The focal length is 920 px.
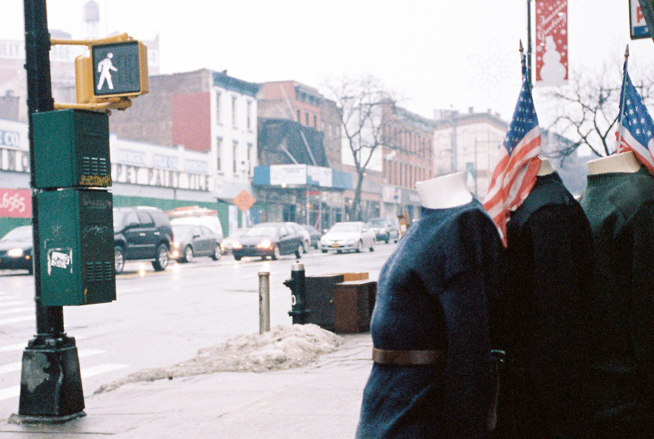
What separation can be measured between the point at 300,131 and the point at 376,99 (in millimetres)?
6333

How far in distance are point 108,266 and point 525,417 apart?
546 cm

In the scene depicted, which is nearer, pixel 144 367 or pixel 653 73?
pixel 144 367

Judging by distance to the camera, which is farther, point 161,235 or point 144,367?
point 161,235

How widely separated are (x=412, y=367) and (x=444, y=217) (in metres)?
0.45

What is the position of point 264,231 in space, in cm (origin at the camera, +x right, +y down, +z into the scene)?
(-248, 50, 3659)

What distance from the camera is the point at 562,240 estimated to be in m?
2.73

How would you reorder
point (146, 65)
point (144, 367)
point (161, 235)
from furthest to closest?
1. point (161, 235)
2. point (144, 367)
3. point (146, 65)

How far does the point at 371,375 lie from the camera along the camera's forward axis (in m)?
2.87

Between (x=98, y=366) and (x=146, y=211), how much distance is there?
18.9 metres

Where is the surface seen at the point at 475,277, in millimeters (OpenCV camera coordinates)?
(420, 166, 2639)

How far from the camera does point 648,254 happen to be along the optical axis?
2771 millimetres

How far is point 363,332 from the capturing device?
537 inches

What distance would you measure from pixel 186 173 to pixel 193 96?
772cm

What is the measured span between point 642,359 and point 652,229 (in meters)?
0.39

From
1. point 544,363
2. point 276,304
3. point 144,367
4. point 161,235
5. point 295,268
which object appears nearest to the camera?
point 544,363

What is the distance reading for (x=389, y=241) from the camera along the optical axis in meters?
59.7

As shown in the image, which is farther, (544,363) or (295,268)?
(295,268)

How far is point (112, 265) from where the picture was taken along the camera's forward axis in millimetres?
7749

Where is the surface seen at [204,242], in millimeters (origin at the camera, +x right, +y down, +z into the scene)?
(-4739, 889, 35289)

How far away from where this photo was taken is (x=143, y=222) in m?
29.1

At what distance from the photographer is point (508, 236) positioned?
9.50 ft

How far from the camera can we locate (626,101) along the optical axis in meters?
3.11
